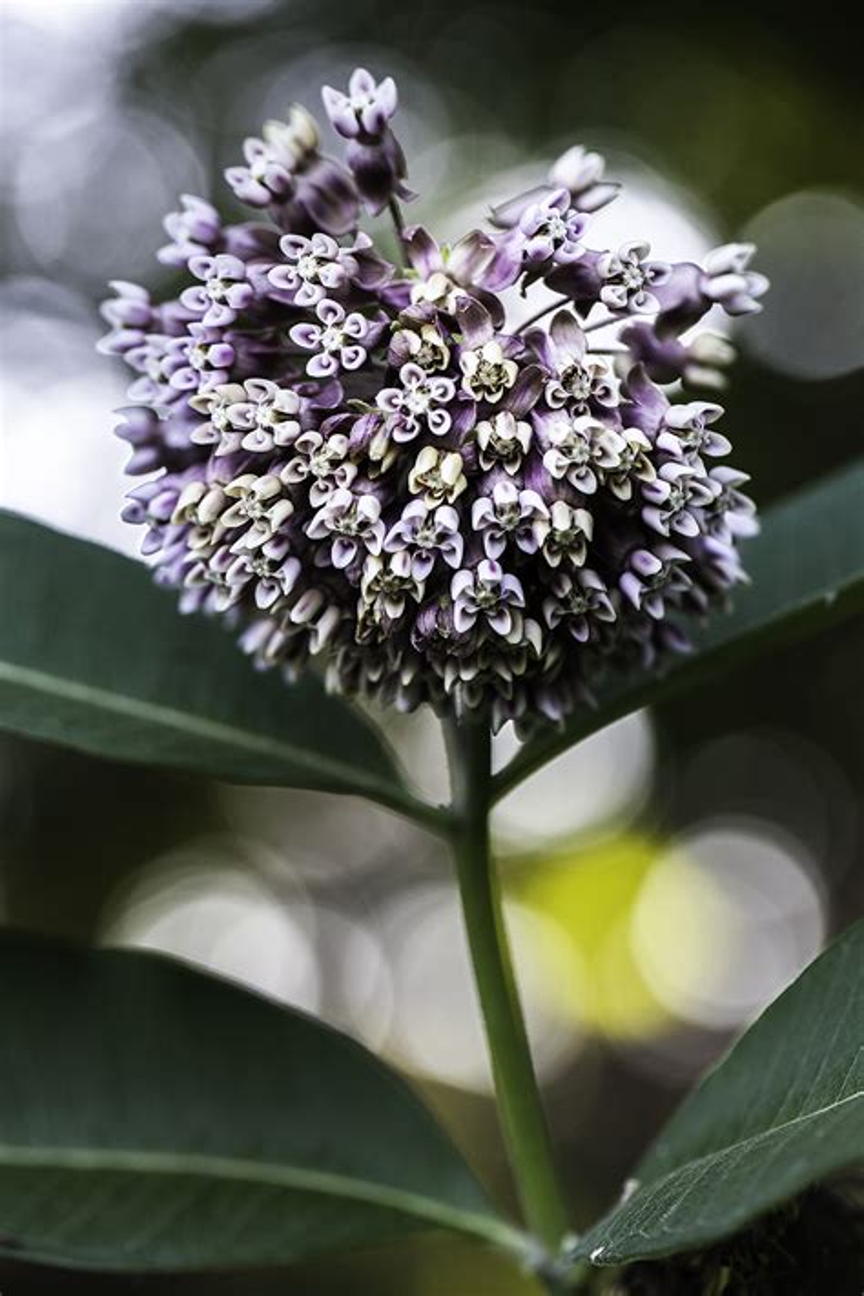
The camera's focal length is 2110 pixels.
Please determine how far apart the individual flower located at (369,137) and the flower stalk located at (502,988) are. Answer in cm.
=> approx. 9.9 centimeters
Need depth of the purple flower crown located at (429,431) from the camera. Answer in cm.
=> approx. 22.1 centimeters
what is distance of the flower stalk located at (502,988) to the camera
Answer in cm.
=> approx. 24.5 centimeters
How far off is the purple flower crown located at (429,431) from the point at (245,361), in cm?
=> approx. 2.4 centimeters
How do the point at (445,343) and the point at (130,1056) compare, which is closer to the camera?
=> the point at (445,343)
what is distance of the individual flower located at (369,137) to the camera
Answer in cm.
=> approx. 24.0 centimeters
